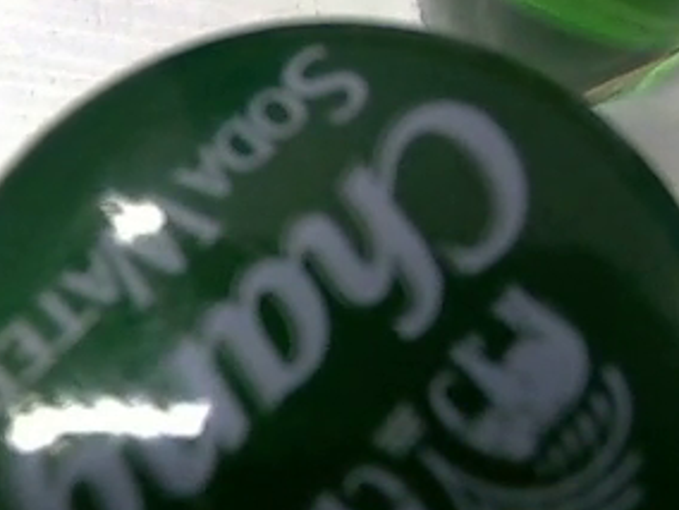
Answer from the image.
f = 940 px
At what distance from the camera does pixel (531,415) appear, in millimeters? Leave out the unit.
68

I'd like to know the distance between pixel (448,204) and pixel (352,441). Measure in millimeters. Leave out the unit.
20

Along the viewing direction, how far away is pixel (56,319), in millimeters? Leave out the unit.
71

